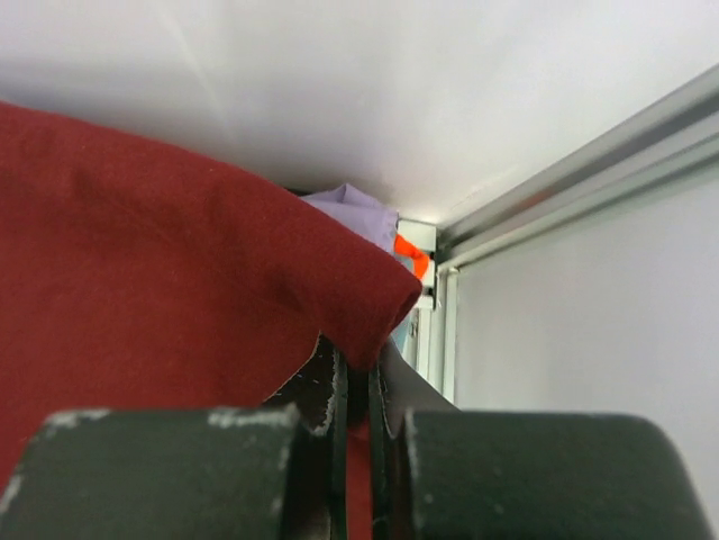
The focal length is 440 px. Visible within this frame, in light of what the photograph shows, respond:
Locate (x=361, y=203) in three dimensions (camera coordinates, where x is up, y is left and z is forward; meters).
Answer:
(0.043, 0.002, 0.267)

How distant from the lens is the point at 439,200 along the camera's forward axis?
0.310 metres

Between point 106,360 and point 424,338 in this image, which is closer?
point 106,360

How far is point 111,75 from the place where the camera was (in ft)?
0.665

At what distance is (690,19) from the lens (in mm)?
147

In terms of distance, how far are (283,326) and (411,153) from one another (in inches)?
5.51

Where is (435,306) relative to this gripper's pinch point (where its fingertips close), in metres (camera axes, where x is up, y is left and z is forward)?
(-0.006, -0.059, 0.208)

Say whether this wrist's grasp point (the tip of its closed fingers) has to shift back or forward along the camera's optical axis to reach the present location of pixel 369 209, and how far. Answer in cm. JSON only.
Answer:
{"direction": "forward", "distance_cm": 10.9}

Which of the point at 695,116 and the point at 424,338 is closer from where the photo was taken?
the point at 695,116

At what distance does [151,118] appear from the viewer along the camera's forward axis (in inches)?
9.28

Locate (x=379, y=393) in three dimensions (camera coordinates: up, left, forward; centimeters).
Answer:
(-2.4, -0.3, 8.8)

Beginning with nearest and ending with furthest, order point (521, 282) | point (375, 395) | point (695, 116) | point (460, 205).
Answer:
point (375, 395) → point (695, 116) → point (521, 282) → point (460, 205)

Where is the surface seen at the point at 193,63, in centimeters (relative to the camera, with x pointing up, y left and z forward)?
(9.1, 7.4, 18.9)

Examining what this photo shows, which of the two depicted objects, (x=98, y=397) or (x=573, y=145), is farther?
(x=573, y=145)

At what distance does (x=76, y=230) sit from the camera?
6.35 inches

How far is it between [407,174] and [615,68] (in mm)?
129

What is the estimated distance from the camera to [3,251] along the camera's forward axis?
0.158 m

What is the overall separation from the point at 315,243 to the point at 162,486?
9.3 cm

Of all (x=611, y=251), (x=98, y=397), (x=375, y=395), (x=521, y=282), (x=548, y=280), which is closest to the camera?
(x=375, y=395)

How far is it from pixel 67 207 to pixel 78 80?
0.290 ft

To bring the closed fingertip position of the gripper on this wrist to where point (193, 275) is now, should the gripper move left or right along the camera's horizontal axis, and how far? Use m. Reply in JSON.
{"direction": "left", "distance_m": 0.061}

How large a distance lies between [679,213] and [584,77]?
0.248ft

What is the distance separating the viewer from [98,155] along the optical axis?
0.156 metres

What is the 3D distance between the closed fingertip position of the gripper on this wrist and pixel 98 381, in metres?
0.092

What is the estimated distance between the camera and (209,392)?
155mm

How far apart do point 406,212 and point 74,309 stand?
232 mm

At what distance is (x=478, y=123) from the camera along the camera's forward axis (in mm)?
215
